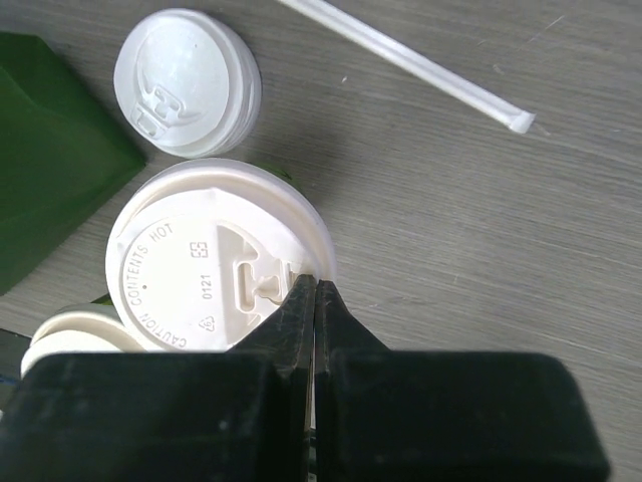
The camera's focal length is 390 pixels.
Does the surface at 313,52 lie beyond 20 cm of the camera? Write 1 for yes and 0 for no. 1
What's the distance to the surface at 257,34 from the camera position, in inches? Approximately 10.1 in
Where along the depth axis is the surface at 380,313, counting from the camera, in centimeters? Approximately 30.8 cm
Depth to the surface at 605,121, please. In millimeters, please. Approximately 242 mm
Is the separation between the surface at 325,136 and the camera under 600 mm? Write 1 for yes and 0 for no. 1
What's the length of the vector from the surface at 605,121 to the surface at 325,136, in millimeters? Approximately 177 mm
